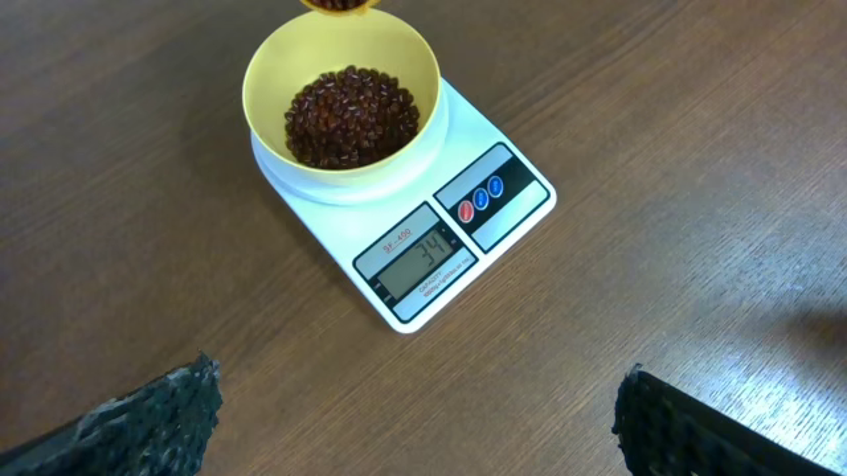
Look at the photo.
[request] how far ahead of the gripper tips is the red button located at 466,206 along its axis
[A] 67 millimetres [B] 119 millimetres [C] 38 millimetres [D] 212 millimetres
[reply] D
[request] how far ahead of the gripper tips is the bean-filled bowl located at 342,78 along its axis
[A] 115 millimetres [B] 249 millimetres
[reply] B
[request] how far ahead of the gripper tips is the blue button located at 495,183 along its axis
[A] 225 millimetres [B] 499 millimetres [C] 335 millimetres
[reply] A
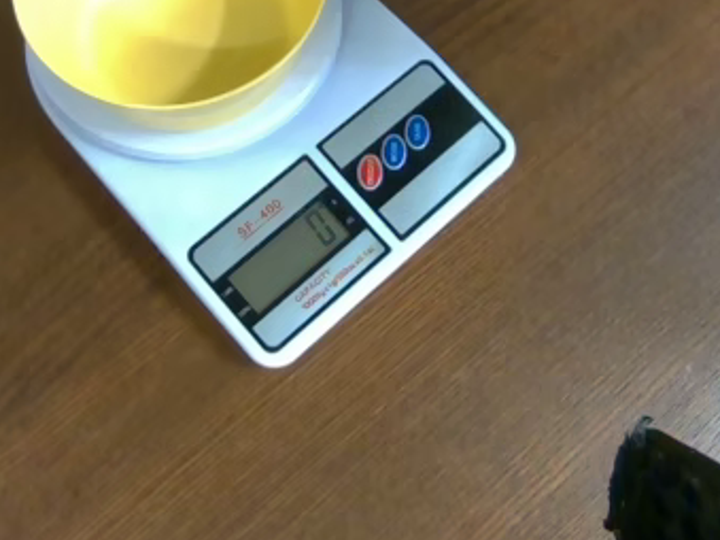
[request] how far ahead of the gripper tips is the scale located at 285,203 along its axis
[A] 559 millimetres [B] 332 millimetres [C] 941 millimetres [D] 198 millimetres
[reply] D
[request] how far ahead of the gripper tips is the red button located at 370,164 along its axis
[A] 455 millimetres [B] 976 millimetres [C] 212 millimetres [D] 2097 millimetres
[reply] C
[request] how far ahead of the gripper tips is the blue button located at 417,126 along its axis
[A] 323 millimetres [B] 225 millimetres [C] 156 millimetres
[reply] B
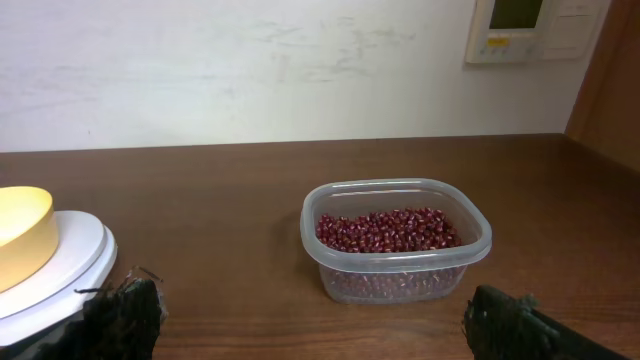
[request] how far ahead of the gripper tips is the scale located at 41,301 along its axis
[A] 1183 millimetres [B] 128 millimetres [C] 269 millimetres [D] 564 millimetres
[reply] B
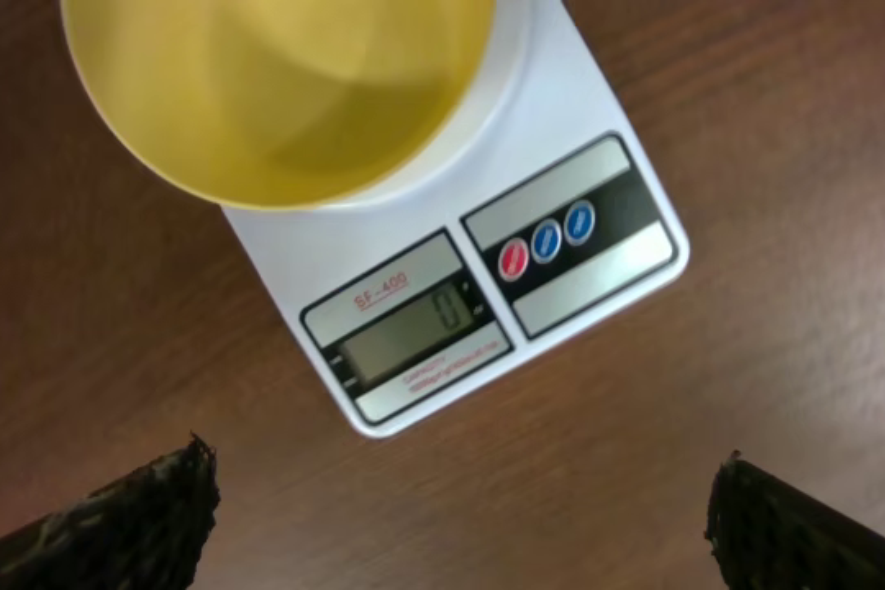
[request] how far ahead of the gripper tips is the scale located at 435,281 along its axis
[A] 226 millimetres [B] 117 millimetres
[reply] B
